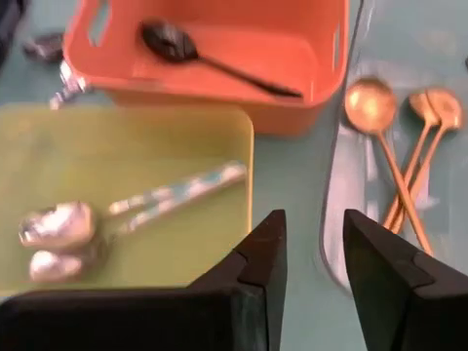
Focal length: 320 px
Operator: Would the left-right distance between the copper spoon at (445, 106) and the slim shiny utensil at (369, 98) start shrinking if the copper spoon at (445, 106) rolled toward the right of the picture?
Robot: No
Operator: From the wrist camera's view, which side of the copper spoon at (445, 106) faces toward the gripper: left or right?
Robot: Left
Operator: Turned upside down, would this picture show the slim shiny utensil at (369, 98) on the gripper's right?
Robot: No
Operator: Could the gripper sweep through the whole left half of the photo and hit the part of the yellow-green tray at (92, 154)?
Robot: Yes
Operator: If the photo were rotated 180 degrees, which side would the yellow-green tray at (92, 154) end up on, left or right?
Robot: Right
